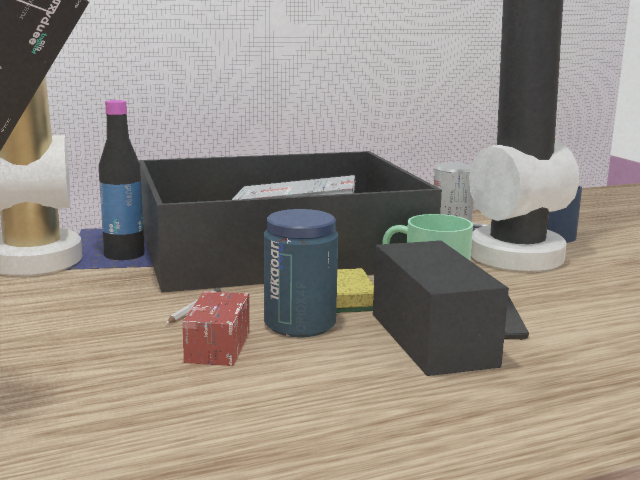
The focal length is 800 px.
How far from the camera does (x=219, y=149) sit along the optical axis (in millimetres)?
1727

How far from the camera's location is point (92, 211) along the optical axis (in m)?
1.659

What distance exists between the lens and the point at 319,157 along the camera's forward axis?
138.1cm

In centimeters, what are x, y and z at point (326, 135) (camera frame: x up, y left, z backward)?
(23.8, -1.5, -181.5)

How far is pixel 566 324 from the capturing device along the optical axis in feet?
3.232

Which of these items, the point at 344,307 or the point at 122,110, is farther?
the point at 122,110

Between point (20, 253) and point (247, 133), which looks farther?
point (247, 133)

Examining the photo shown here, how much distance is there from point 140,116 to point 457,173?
28.20 inches

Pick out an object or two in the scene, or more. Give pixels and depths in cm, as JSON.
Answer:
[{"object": "box", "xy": [216, 328], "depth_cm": 84.6}, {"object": "jar", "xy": [300, 272], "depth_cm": 90.4}]

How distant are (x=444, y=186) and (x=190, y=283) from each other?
0.449 m

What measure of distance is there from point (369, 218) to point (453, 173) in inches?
8.49

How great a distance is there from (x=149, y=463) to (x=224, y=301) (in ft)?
0.850

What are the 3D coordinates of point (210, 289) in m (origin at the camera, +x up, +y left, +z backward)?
(-0.067, 0.148, -1.079)

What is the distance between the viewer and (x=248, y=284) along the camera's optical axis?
1.094 meters

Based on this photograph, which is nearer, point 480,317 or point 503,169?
point 480,317

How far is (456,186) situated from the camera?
1267 millimetres

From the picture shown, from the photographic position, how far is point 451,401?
0.792 m

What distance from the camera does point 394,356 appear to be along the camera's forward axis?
0.888 m
